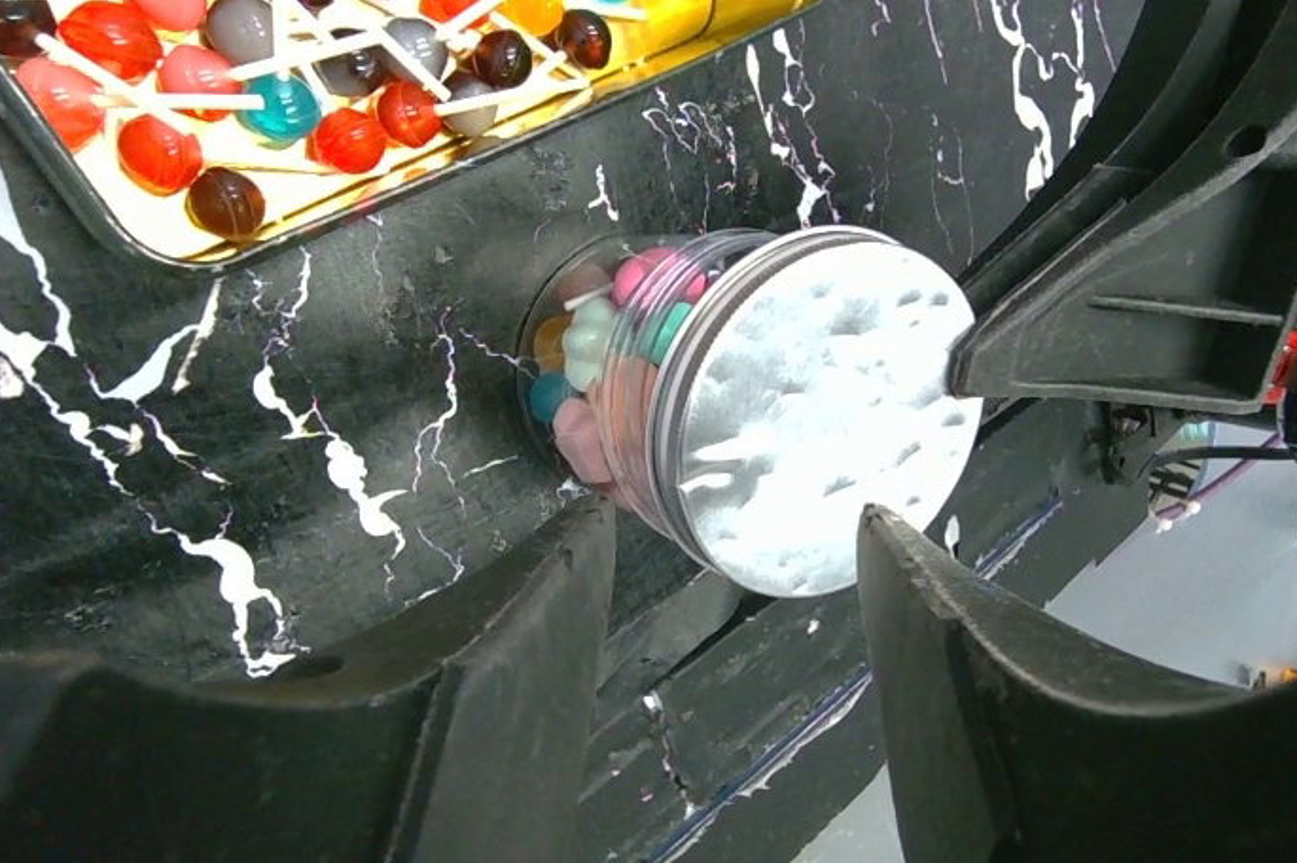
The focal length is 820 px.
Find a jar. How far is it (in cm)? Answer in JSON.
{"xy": [739, 432], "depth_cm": 16.7}
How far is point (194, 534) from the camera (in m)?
0.185
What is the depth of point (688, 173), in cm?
25.2
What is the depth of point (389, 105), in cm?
18.0
